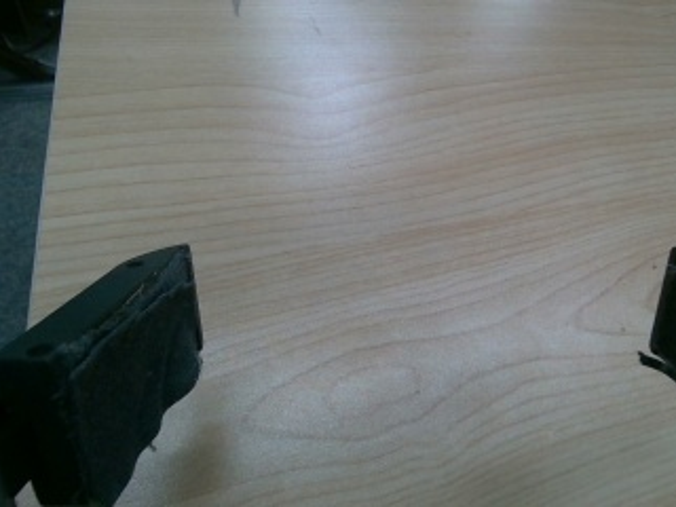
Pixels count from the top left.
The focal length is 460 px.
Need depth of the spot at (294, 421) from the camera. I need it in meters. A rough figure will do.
approx. 0.11 meters
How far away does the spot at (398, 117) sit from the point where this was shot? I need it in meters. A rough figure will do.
approx. 0.18 meters
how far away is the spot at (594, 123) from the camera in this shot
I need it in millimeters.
approx. 193 millimeters
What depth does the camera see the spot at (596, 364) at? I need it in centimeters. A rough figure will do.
approx. 12 centimeters
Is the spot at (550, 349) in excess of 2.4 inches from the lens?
yes
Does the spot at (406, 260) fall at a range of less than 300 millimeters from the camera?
yes
